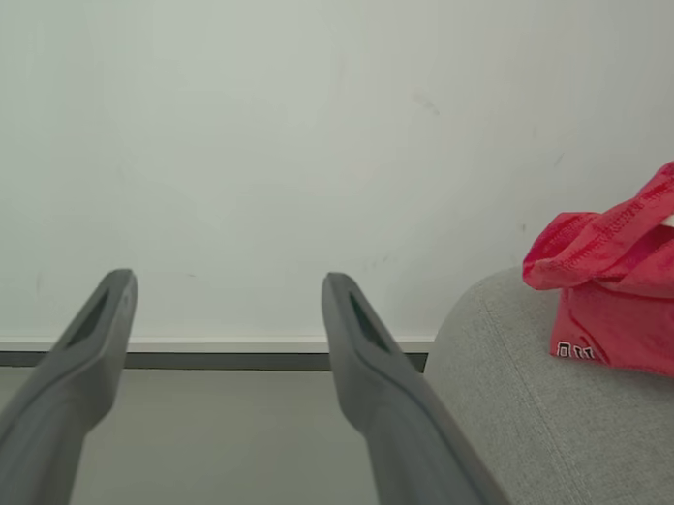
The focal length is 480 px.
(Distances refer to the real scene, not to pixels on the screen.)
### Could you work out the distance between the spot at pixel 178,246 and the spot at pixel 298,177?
22 cm.

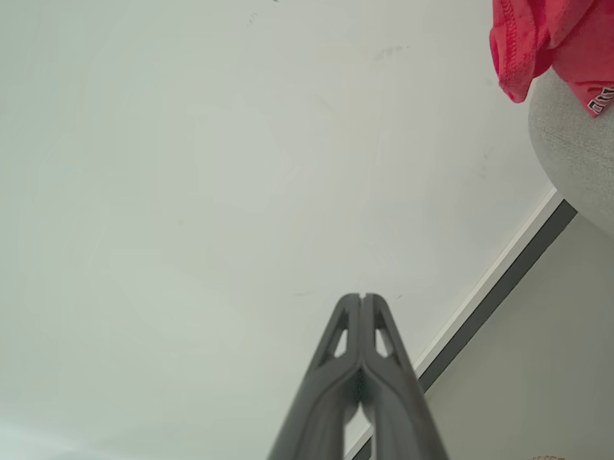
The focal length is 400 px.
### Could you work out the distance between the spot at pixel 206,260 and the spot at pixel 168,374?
30 cm.

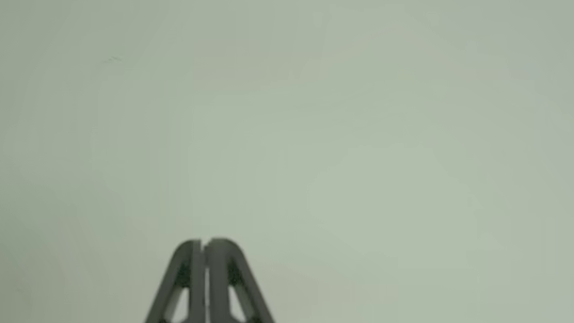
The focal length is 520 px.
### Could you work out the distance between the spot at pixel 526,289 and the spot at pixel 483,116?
30 cm.

